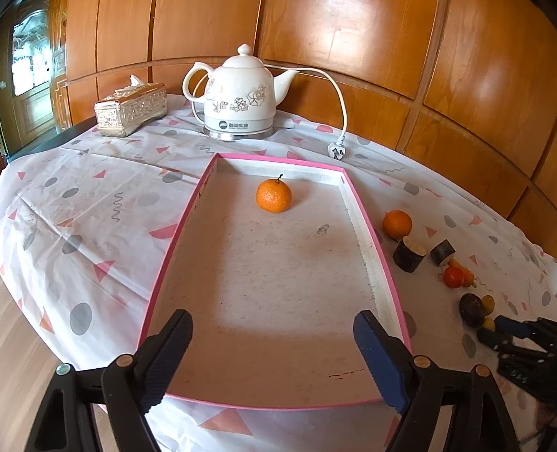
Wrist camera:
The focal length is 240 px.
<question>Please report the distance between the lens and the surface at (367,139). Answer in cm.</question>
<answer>approximately 48.8 cm</answer>
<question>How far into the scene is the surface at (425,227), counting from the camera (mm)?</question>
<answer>approximately 321 mm</answer>
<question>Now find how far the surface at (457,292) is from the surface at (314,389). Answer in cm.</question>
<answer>approximately 22.9 cm</answer>
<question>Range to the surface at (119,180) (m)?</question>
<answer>approximately 0.296 m</answer>
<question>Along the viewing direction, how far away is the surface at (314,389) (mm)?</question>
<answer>approximately 133 mm</answer>
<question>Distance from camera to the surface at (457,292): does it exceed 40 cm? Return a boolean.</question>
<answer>false</answer>
